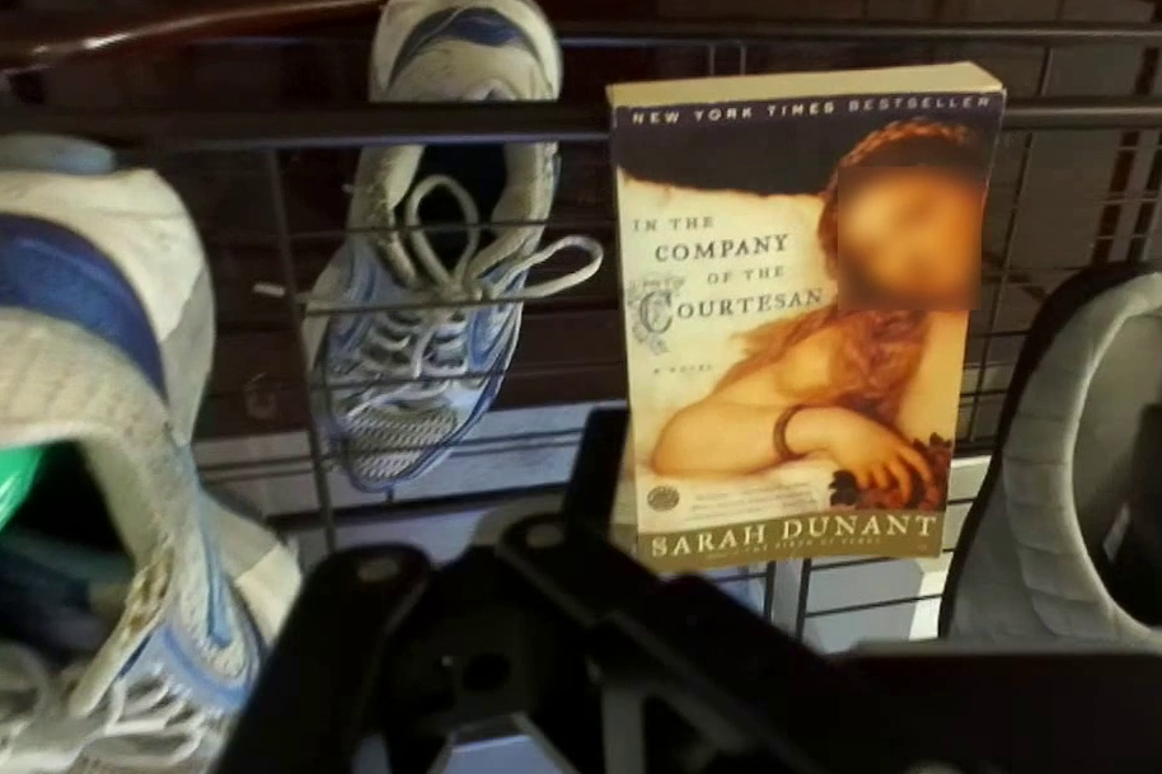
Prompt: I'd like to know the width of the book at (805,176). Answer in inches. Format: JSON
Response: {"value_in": 5}

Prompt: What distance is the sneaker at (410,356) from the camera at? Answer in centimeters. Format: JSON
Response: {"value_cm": 45}

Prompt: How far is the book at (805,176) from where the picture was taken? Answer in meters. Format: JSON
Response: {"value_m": 0.32}

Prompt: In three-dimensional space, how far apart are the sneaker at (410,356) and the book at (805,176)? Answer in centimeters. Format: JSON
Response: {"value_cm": 23}

